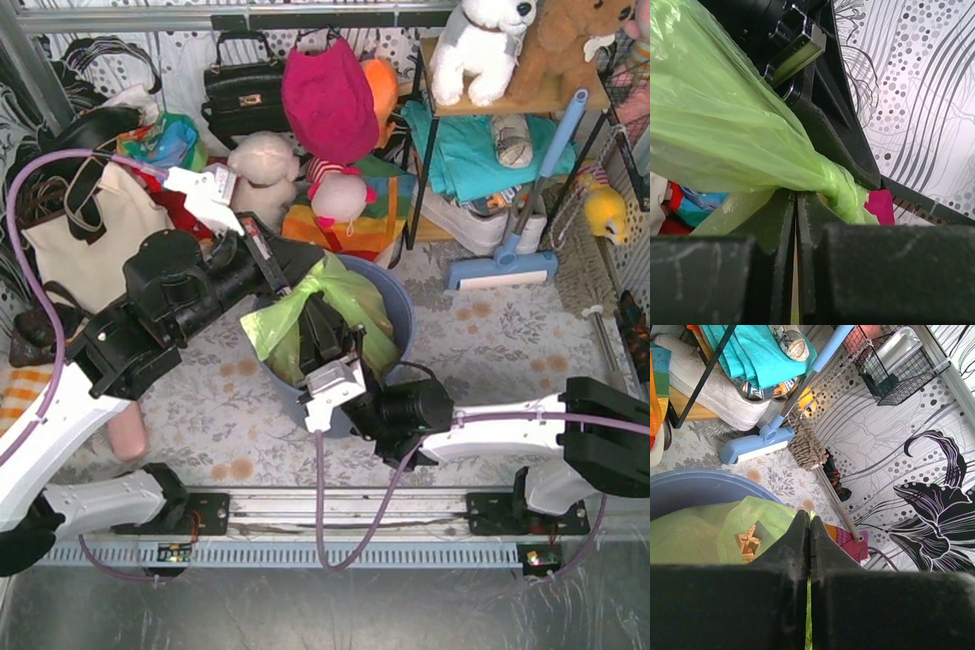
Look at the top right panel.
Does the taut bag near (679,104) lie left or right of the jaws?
left
